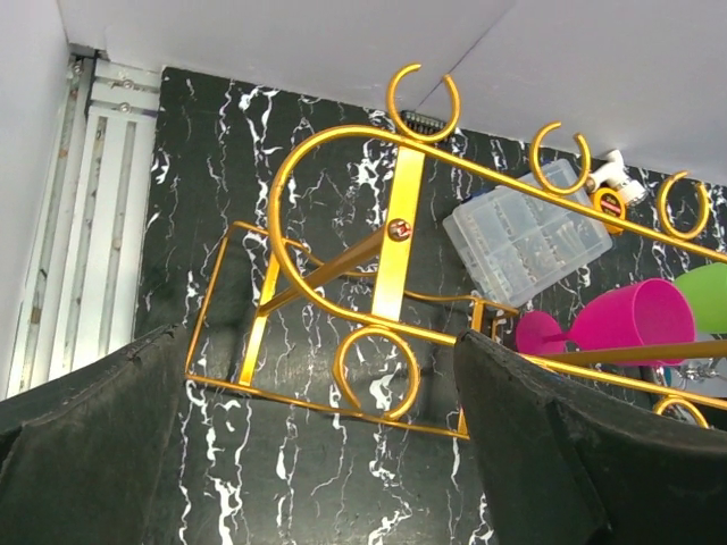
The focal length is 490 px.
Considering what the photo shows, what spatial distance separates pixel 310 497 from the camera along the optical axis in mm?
479

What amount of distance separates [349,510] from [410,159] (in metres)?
0.405

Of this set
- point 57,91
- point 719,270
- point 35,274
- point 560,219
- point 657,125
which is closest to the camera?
point 35,274

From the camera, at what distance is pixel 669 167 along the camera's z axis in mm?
814

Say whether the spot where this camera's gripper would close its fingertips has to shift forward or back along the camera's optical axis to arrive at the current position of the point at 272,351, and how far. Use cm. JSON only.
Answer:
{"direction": "forward", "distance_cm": 35.1}

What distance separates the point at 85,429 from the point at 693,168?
0.949 m

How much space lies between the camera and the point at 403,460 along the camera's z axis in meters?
0.527

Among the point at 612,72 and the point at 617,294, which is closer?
the point at 617,294

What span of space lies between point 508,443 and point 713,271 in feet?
1.873

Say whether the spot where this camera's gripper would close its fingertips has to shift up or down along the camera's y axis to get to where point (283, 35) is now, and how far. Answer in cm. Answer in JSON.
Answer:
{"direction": "up", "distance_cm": 26.4}

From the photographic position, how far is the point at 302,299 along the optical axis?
52.6 centimetres

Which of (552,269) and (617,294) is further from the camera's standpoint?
(552,269)

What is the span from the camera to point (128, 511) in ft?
0.340

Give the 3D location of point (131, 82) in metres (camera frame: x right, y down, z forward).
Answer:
(-0.261, -0.214, 0.531)

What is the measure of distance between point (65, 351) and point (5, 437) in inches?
17.52

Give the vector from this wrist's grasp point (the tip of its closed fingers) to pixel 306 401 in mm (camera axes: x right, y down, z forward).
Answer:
(-45, 113, 352)

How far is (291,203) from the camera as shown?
0.548m

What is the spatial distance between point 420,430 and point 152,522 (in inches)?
11.04

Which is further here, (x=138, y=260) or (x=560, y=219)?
(x=560, y=219)

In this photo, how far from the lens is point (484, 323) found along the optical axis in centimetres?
61.1

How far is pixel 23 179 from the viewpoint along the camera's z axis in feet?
1.347

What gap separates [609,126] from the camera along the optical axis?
2.278 ft

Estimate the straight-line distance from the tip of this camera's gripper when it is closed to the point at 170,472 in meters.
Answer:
0.368

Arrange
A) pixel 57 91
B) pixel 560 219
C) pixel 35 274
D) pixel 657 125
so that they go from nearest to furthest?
pixel 35 274 → pixel 57 91 → pixel 560 219 → pixel 657 125

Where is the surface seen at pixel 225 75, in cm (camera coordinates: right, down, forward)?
(-15.9, -22.7, 55.4)

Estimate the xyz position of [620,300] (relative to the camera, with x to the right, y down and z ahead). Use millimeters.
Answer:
(247, 27, 492)

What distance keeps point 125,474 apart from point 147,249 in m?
0.412
